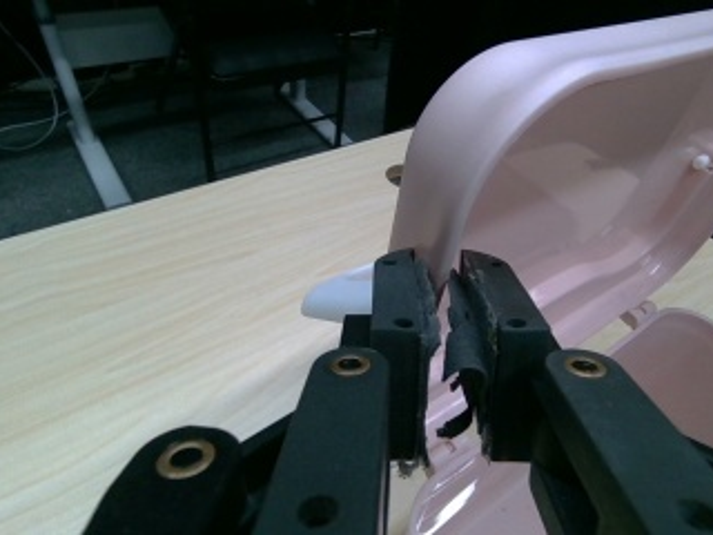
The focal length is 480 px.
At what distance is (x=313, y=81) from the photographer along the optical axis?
6.592 feet

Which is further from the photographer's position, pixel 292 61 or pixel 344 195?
pixel 292 61

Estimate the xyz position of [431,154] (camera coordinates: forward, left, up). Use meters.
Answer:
(0.099, -0.016, 0.023)

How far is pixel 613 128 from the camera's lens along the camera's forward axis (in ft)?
0.554

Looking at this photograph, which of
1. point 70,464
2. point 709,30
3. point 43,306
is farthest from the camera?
point 43,306

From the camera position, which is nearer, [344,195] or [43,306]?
[43,306]

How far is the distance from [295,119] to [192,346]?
1588mm

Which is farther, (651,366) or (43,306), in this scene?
(43,306)

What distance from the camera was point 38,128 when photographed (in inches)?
64.93

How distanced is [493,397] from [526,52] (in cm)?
6.8

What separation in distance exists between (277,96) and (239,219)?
62.80 inches

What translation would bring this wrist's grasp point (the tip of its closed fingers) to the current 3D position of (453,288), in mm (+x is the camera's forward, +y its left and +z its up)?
(-10, -1, 2)

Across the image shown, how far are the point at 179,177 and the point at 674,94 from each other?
1532 mm

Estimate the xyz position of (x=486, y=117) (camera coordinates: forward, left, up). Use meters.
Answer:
(0.089, -0.025, 0.028)

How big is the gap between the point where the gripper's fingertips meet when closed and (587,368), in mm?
45

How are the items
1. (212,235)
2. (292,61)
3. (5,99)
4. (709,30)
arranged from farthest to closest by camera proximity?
(5,99)
(292,61)
(212,235)
(709,30)

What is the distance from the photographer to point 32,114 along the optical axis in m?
1.702

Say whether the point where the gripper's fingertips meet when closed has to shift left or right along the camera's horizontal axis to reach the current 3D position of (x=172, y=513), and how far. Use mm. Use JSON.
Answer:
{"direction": "left", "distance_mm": 38}

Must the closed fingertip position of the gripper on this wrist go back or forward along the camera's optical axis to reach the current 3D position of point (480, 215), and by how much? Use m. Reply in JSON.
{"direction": "forward", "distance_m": 0.056}

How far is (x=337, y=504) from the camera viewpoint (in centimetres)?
4.8

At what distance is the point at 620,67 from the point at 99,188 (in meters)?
1.558

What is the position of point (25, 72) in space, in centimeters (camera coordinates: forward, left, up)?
(169.4, 110.3, 65.4)

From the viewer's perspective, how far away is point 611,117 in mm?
163

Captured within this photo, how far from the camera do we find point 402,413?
78mm

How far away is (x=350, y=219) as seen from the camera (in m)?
0.493

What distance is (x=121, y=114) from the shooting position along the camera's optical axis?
1.749m

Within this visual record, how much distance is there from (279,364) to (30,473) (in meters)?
0.160
